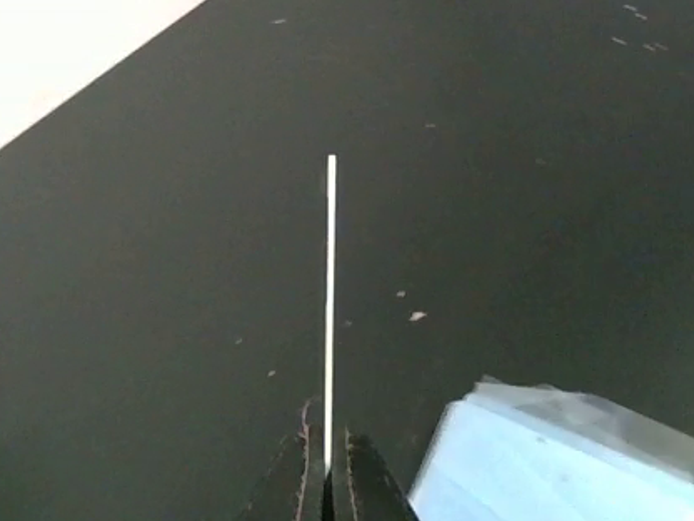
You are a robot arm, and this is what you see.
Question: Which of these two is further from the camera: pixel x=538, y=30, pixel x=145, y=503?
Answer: Pixel x=538, y=30.

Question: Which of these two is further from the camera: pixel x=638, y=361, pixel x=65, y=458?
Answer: Pixel x=65, y=458.

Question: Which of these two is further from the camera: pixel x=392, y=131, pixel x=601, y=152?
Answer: Pixel x=392, y=131.

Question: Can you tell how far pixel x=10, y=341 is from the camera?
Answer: 0.415 meters.

